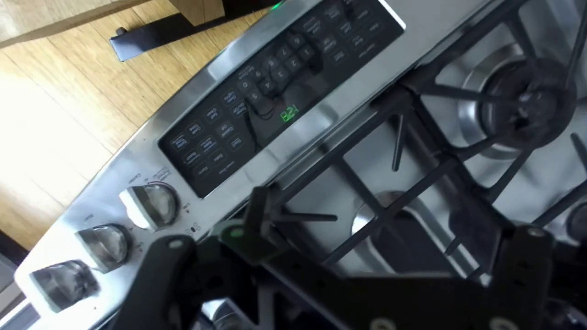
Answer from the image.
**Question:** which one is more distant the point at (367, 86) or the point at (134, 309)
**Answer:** point at (367, 86)

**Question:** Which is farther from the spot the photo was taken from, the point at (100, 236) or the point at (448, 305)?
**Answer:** point at (100, 236)

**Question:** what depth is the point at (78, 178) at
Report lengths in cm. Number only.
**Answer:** 129.8

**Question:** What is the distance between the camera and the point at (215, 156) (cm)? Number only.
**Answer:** 38.1

